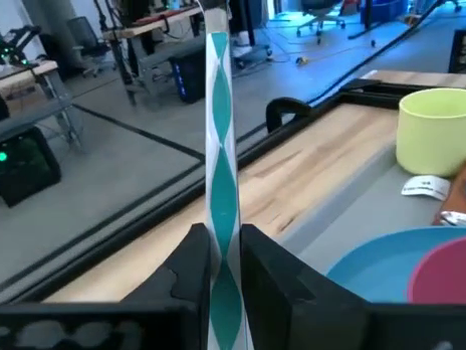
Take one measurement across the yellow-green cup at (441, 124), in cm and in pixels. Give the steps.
Physical span ≈ 11.3 cm
Edges: (437, 175), (444, 88)
Span in pixels = √((444 - 437)² + (175 - 88)²) = 87 px
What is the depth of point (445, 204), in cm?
35.4
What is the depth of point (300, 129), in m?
0.619
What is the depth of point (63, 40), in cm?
578.0
